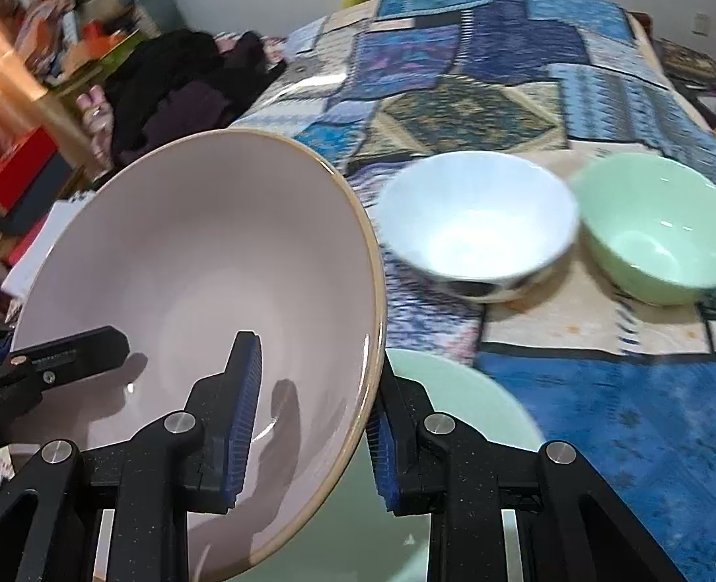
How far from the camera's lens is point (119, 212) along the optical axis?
0.507ft

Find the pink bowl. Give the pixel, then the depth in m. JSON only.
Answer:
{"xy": [197, 312], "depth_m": 0.162}

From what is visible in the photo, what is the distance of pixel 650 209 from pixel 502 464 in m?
0.310

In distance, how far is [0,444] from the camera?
8.8cm

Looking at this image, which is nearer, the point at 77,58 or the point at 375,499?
the point at 375,499

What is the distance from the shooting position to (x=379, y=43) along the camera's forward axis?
639mm

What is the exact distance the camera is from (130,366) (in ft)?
0.516

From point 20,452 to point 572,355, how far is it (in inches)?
11.24

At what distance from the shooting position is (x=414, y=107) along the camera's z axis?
445 mm

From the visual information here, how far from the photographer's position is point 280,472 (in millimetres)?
114

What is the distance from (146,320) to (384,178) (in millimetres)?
273

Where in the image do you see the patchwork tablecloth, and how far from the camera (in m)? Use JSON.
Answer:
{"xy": [613, 392], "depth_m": 0.205}

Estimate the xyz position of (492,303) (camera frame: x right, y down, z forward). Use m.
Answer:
(0.091, 0.010, 0.266)

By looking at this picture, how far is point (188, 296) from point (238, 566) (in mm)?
118

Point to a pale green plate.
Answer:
(448, 405)

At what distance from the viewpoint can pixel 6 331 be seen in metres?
0.138

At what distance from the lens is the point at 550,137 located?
15.49 inches

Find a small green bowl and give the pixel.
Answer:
(662, 226)

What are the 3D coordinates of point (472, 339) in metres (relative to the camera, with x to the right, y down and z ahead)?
(0.073, 0.032, 0.252)

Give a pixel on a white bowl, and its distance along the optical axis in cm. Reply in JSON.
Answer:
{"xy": [477, 223], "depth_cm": 32.0}

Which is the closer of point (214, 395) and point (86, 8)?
point (214, 395)
